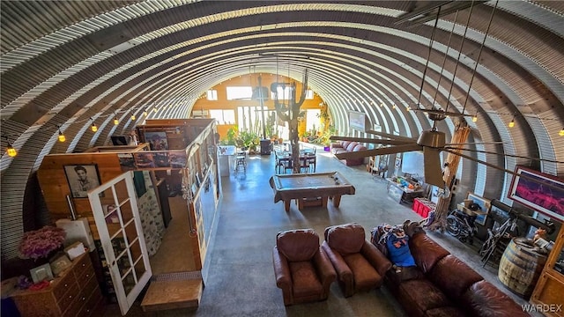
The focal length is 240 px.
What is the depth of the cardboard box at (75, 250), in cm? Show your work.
Edges: (67, 255), (84, 245)
True span: about 30.4 cm
Span in pixels = sqrt((84 - 67)^2 + (255 - 245)^2) = 20 px
Distance = focal length * true span / span in pixels = 240 * 30.4 / 20 = 364.8 cm
